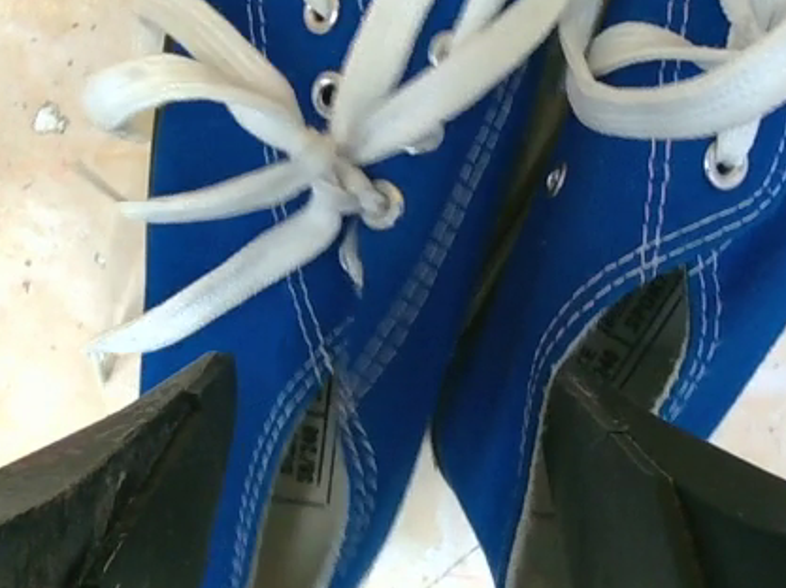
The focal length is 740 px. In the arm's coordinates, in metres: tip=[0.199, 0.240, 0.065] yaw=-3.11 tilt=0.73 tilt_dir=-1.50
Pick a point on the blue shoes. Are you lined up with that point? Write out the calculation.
Blue shoes: at (370, 168)
Where the gripper would land if lowered vertically: (388, 368)
Offset right in the picture ≈ -0.005 m
Offset up in the picture ≈ 0.039 m
Picture right, in the arm's axes = (cos(yaw), sin(yaw)) = (cos(-3.11), sin(-3.11)) = (-1.000, -0.032)
Picture up, in the arm's axes = (-sin(yaw), cos(yaw)) = (0.032, -1.000)
Move = offset right * picture right + offset up * picture up = -0.005 * (-1.000, -0.032) + 0.039 * (0.032, -1.000) = (0.006, -0.039) m
New position = tip + move = (0.199, 0.240) + (0.006, -0.039) = (0.205, 0.201) m
Length of the move = sqrt(0.006^2 + (-0.039)^2) = 0.039 m
Lined up (within 0.02 m)? 0.039 >= 0.02, so no
